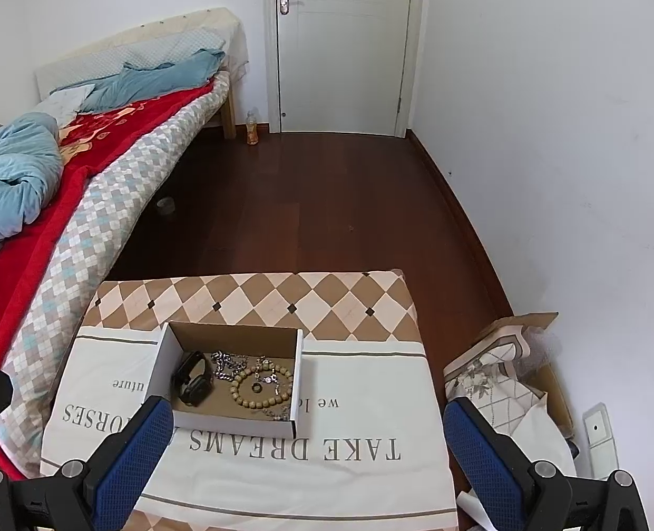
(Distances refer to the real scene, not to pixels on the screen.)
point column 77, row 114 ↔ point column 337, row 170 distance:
1654 millimeters
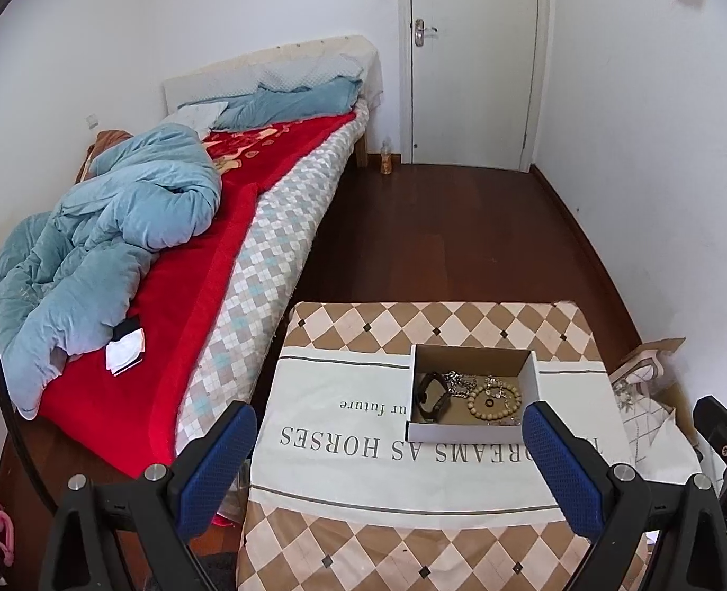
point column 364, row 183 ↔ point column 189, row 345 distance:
1690 millimeters
